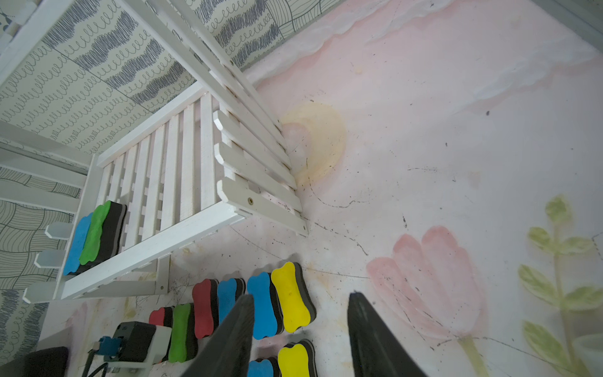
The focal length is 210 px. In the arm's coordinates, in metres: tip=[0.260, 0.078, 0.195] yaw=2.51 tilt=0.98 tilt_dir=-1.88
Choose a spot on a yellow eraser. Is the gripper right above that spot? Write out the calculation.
Yellow eraser: pixel (296, 305)
Going straight down, the gripper lands at: (367, 298)
Offset right in the picture ≈ -0.082 m
Offset up in the picture ≈ -0.008 m
Picture right, in the arm's axes = (cos(yaw), sin(yaw)) = (cos(2.51), sin(2.51)) = (-0.807, 0.590)
Picture up, in the arm's axes = (-sin(yaw), cos(yaw)) = (-0.590, -0.807)
Move = offset right * picture right + offset up * picture up = -0.082 * (-0.807, 0.590) + (-0.008) * (-0.590, -0.807) = (0.071, -0.042) m
New position = tip + move = (0.260, 0.078) + (0.071, -0.042) = (0.331, 0.036) m
Length of the move = sqrt(0.071^2 + (-0.042)^2) = 0.082 m
Lined up (within 0.02 m)? 0.082 >= 0.02, so no
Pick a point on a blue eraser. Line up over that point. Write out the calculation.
Blue eraser: pixel (260, 288)
Going straight down, the gripper lands at: (367, 298)
Offset right in the picture ≈ -0.136 m
Offset up in the picture ≈ 0.010 m
Picture right, in the arm's axes = (cos(yaw), sin(yaw)) = (cos(2.51), sin(2.51)) = (-0.807, 0.590)
Picture up, in the arm's axes = (-sin(yaw), cos(yaw)) = (-0.590, -0.807)
Move = offset right * picture right + offset up * picture up = -0.136 * (-0.807, 0.590) + 0.010 * (-0.590, -0.807) = (0.104, -0.088) m
New position = tip + move = (0.260, 0.078) + (0.104, -0.088) = (0.364, -0.010) m
Length of the move = sqrt(0.104^2 + (-0.088)^2) = 0.136 m
Lined up before the move (within 0.02 m)? 0.136 >= 0.02, so no
